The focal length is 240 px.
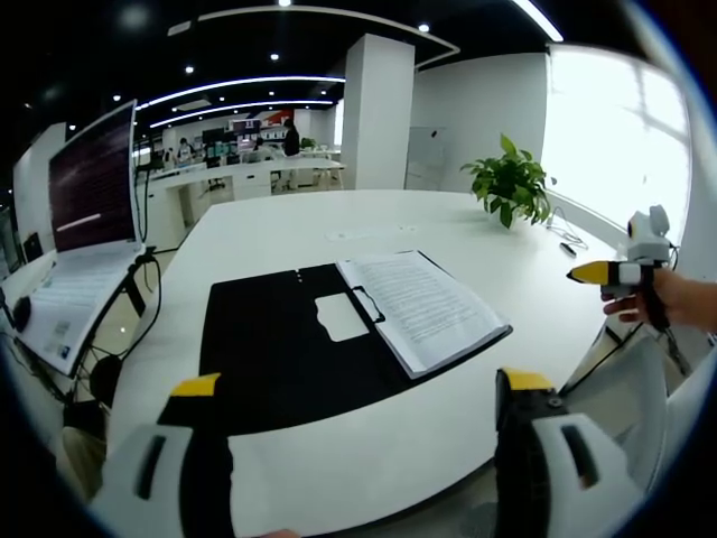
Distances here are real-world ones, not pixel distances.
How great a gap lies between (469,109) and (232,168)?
313.8cm

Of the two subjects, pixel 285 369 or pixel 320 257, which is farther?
pixel 320 257

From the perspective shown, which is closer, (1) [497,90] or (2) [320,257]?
(2) [320,257]

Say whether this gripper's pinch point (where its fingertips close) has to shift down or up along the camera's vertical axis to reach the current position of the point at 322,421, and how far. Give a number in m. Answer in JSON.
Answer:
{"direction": "down", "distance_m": 0.110}

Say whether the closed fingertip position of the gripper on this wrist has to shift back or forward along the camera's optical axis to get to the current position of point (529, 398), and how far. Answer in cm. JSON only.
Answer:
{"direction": "back", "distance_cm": 5.2}

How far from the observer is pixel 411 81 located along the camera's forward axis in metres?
2.344

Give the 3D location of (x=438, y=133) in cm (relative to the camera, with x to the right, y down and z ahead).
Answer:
(111.9, -195.4, 287.8)

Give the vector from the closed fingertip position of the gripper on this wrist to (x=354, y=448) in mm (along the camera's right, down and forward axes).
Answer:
(-10, 128, 78)

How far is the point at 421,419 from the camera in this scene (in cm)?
22.4

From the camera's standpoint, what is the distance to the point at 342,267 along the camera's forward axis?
483mm

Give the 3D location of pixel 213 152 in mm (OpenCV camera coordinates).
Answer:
(-3363, -2646, 4125)

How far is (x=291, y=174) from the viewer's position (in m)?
4.457

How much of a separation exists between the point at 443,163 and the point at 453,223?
2.681 meters

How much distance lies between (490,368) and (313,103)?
24.238ft

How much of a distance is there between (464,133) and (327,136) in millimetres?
4776

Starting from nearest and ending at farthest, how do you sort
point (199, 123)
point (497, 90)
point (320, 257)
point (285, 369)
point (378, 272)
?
1. point (285, 369)
2. point (378, 272)
3. point (320, 257)
4. point (497, 90)
5. point (199, 123)

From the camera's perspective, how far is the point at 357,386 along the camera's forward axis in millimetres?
264

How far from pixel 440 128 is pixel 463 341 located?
3426 mm

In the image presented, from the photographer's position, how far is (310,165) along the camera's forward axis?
7.884 ft

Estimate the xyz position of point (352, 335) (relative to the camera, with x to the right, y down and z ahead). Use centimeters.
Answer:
(-1.3, 9.7, 33.7)

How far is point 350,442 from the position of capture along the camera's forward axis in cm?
20.0

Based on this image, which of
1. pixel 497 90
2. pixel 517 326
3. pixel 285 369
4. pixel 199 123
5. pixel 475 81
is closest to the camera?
pixel 285 369

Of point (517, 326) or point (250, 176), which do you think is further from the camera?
point (250, 176)

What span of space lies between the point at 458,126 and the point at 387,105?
1028 millimetres

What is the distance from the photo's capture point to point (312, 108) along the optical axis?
5.634 meters

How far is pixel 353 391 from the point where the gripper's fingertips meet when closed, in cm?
16.7

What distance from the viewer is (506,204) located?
751 millimetres
